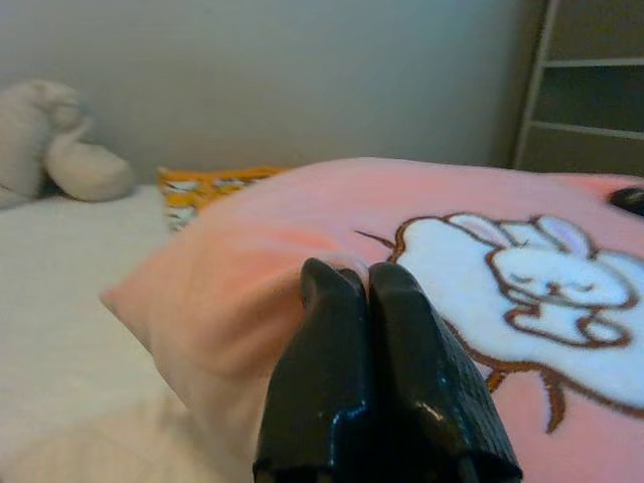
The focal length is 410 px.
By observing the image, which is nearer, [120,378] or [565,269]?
[565,269]

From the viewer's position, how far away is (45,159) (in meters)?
1.050

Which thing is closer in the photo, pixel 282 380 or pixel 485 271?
pixel 282 380

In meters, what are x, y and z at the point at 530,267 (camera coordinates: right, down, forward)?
(0.085, 0.010, 0.170)

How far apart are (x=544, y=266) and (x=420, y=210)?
0.058 m

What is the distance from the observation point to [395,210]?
0.193 m

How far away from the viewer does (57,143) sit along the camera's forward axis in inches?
41.19

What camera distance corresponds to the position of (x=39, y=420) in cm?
43.2

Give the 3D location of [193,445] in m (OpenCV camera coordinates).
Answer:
(-0.133, 0.205, 0.416)

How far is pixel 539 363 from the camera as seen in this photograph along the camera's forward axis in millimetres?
121

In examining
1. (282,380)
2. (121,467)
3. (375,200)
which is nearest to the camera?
(282,380)

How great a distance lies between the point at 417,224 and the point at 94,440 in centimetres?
41.3

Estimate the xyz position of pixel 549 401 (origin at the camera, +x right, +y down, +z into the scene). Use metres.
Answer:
(0.060, 0.043, 0.110)

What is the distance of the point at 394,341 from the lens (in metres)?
0.066

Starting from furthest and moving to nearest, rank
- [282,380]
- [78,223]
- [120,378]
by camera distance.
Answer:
[78,223], [120,378], [282,380]

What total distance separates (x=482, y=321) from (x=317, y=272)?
72 mm

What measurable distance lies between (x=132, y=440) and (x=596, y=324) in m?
0.434

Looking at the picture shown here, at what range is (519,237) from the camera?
0.621 feet

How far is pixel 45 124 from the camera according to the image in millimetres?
1024

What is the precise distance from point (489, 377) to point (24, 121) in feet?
3.991

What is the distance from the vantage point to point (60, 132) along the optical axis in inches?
41.31

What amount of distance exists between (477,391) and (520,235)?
0.147m

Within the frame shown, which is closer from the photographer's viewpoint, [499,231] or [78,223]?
[499,231]
